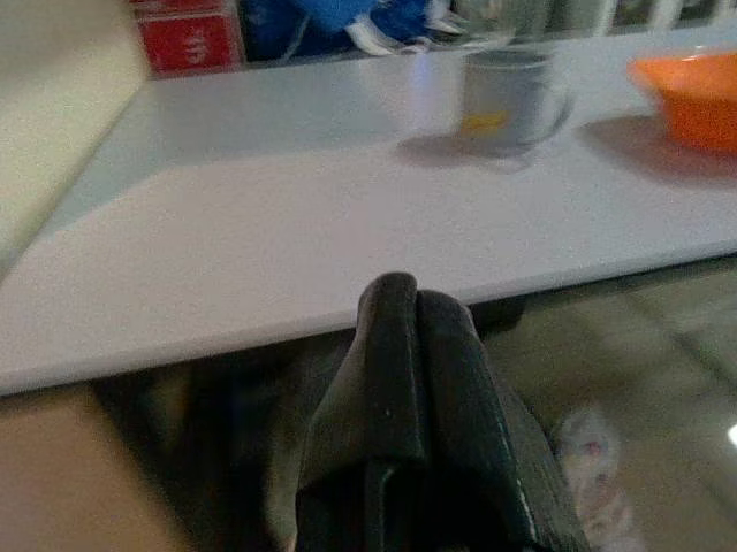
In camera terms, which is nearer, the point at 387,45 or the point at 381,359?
the point at 381,359

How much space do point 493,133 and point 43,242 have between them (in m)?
0.375

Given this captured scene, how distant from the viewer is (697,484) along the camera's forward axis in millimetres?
921

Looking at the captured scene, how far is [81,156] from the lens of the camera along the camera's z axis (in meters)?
0.480

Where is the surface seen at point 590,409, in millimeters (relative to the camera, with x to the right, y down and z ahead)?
(506, 319, 1091)

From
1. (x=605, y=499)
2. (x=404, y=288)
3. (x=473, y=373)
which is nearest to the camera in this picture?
(x=473, y=373)

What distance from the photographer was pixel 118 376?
240 millimetres

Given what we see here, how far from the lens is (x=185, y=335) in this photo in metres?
0.244

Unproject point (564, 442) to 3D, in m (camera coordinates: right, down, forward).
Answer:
(0.405, 0.358, 0.989)

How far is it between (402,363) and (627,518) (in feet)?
3.208

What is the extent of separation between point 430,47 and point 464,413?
1.089 meters

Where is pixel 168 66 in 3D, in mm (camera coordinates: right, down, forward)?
(-375, -379, 842)

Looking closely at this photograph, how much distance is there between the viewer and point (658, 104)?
0.441 meters

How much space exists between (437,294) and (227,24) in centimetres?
93.8

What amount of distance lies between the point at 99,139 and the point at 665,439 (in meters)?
1.199

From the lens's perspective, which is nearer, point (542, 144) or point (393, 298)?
point (393, 298)

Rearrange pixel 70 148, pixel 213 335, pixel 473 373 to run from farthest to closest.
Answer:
pixel 70 148, pixel 213 335, pixel 473 373

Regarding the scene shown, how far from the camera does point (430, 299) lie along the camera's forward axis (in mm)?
86

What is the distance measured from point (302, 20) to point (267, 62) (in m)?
0.107

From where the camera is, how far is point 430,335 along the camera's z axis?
0.076m

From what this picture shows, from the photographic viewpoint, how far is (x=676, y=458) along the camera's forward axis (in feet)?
3.210

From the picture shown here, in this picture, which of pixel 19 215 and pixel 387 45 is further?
pixel 387 45

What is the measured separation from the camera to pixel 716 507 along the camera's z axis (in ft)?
2.866
